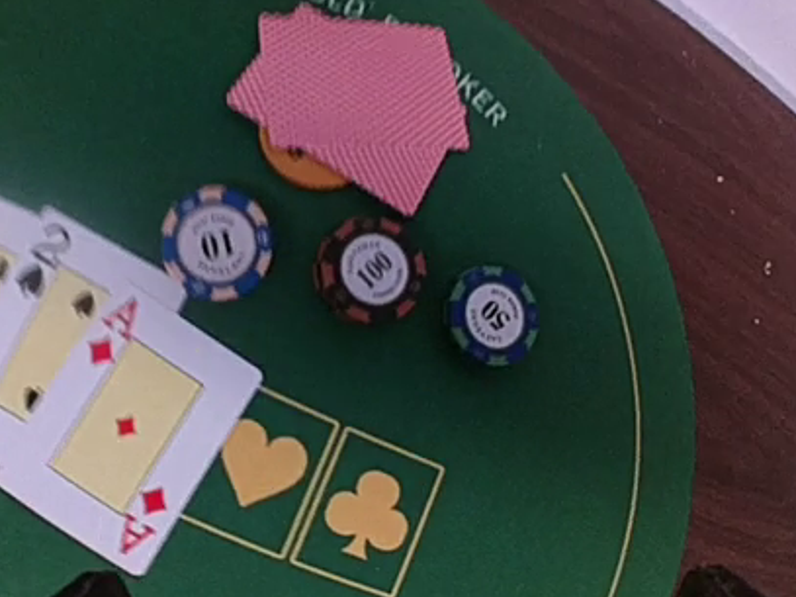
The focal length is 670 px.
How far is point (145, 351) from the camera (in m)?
0.223
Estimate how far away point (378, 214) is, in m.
0.265
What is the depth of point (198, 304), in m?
0.234
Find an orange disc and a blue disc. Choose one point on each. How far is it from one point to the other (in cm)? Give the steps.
Orange disc: at (308, 173), depth: about 25.6 cm
Blue disc: at (216, 231), depth: about 22.9 cm
Offset in the image plane: about 3.8 cm
Depth offset = 25.6 - 22.9 = 2.7 cm
Straight-line distance = sqrt(offset in the image plane^2 + depth offset^2) = sqrt(3.8^2 + 2.7^2) = 4.7 cm
